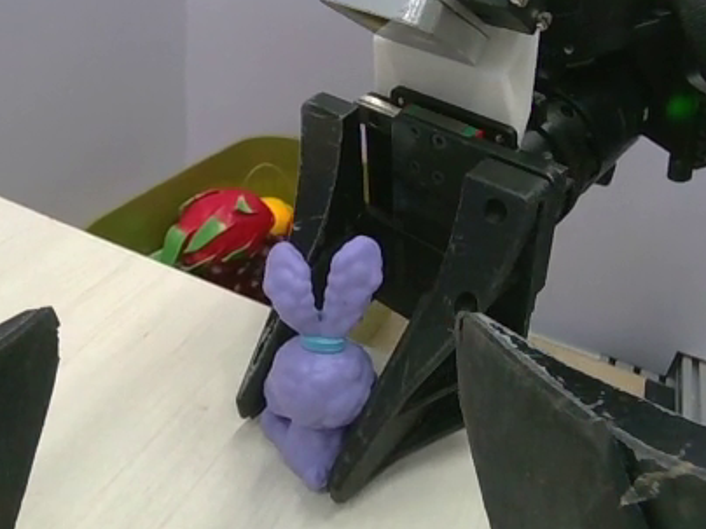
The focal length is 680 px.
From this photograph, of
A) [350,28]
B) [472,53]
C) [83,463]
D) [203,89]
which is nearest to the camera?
[472,53]

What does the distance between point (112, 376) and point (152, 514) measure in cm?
6.8

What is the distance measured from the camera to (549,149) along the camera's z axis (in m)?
0.262

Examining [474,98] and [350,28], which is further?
[350,28]

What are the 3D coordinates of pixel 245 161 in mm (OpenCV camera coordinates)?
(-144, -137, 893)

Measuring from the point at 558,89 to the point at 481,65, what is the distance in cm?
7.3

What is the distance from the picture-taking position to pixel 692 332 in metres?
0.868

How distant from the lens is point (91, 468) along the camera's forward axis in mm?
241

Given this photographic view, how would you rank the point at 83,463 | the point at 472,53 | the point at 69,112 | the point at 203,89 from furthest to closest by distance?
the point at 203,89 → the point at 69,112 → the point at 83,463 → the point at 472,53

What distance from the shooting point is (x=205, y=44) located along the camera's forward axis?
933 mm

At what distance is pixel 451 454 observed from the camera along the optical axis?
0.270m

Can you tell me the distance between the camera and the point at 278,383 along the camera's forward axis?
0.230m

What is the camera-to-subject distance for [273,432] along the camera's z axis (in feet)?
0.827

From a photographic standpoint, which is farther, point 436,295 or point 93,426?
point 93,426

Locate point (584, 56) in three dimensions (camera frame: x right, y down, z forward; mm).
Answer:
(89, -80, 264)

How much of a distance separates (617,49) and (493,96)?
3.31 inches

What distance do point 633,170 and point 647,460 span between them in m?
0.781

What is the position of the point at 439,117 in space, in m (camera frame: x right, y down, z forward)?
(0.029, -0.049, 0.228)

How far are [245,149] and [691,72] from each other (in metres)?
0.669

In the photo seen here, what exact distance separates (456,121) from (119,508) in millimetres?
173

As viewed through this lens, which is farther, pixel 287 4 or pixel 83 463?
pixel 287 4

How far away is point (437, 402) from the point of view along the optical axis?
250 millimetres

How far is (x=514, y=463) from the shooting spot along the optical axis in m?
0.116
